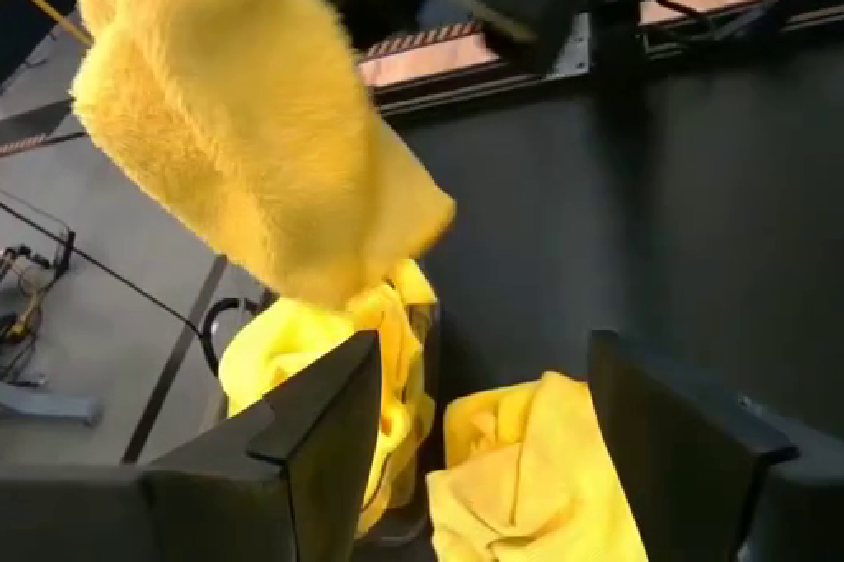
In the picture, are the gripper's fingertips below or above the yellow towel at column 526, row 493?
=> above
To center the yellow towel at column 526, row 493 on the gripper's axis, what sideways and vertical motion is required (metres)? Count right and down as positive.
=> +0.044, +0.188
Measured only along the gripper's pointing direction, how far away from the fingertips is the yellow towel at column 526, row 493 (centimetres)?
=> 16.8
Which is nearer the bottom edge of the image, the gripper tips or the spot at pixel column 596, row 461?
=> the spot at pixel column 596, row 461
